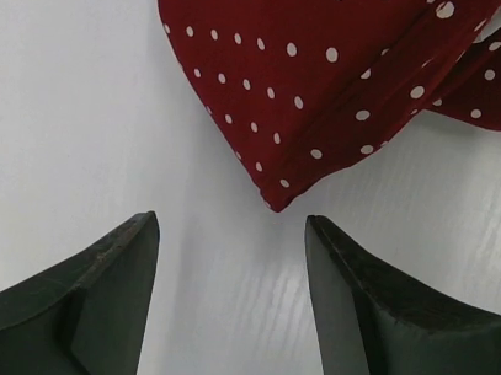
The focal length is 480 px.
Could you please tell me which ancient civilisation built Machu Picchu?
The Inca
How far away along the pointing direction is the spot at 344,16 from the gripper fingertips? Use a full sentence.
The gripper's remaining advance to be level with the spot at 344,16 is 16mm.
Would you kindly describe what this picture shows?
A dark red cloth with white polka dots lies on a pale, smooth surface, with two dark gripper fingers at the bottom of the view.
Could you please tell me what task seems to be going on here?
The gripper seems to be reaching for a piece of fabric, perhaps to pick it up or fold it.
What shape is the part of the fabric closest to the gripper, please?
A pointed corner
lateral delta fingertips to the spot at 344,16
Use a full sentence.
Measured sideways from the fingers, the position of the spot at 344,16 is 28mm to the right.
